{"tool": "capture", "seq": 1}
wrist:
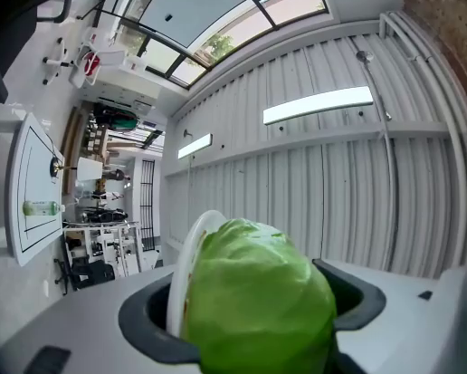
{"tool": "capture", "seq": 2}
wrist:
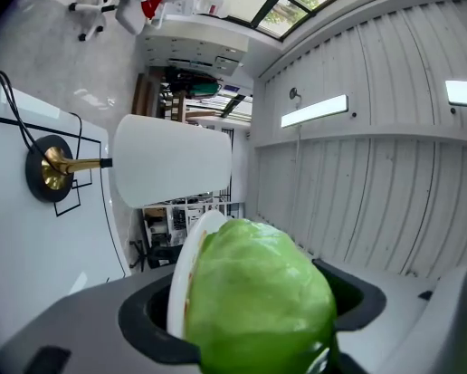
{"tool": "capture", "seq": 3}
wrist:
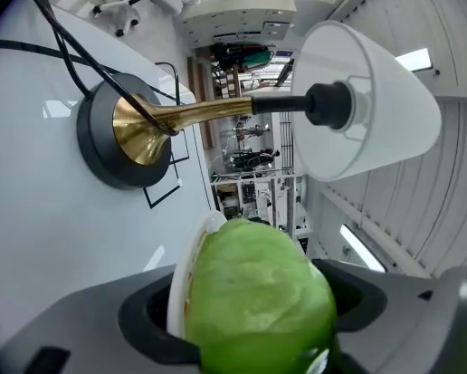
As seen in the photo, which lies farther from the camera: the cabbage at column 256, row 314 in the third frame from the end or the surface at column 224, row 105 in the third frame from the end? The surface at column 224, row 105 in the third frame from the end
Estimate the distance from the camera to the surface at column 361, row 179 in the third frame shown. 1.82 meters
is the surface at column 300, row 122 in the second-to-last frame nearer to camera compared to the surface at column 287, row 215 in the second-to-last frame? Yep
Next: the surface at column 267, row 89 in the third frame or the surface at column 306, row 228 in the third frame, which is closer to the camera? The surface at column 306, row 228 in the third frame
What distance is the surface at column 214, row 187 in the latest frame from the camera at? 3.07 meters
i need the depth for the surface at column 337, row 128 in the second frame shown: 1.51 meters
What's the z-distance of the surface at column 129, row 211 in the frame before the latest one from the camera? 2.14 meters
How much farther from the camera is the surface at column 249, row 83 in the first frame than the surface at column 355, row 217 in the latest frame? 0.45 meters
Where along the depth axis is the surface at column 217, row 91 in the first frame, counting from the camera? 2.95 meters
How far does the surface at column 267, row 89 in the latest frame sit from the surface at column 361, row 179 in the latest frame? 6.85 meters
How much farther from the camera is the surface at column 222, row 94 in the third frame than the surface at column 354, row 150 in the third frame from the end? 1.99 meters
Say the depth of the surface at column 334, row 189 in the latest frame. 2.73 meters
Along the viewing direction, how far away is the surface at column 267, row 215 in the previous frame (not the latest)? 3.32 meters
